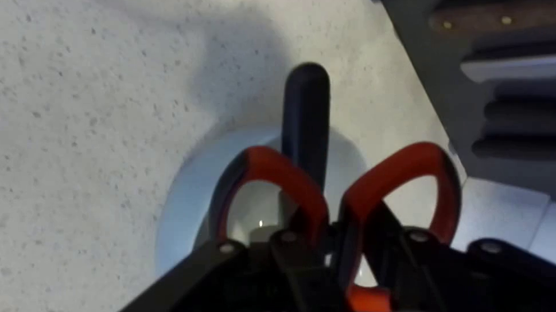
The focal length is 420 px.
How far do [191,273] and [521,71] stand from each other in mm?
356

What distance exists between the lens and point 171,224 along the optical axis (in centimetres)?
25.2

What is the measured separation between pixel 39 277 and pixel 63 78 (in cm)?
11.5

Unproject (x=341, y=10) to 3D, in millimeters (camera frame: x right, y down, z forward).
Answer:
(52, -121, 360)

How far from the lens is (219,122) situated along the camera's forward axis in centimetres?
29.7

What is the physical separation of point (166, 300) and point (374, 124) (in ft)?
1.19

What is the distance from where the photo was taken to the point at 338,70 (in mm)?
374

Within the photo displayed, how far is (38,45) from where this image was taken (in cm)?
20.8

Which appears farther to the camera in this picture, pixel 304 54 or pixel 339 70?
pixel 339 70

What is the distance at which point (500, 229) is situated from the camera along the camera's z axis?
613 mm

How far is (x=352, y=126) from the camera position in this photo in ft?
1.33

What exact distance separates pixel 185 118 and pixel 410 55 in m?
0.27

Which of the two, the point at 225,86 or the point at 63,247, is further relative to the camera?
the point at 225,86

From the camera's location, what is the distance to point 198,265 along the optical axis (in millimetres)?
109

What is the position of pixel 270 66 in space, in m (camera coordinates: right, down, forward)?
(-0.006, -0.067, 0.319)

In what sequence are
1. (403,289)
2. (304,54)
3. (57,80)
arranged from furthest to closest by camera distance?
1. (304,54)
2. (57,80)
3. (403,289)

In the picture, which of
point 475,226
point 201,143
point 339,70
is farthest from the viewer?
point 475,226

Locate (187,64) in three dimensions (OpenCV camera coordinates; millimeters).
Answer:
(-58, -59, 270)

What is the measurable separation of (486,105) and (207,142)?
304mm

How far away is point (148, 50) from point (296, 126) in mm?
101

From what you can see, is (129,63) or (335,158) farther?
(335,158)

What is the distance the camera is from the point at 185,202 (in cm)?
24.9

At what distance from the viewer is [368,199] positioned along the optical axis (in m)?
0.15
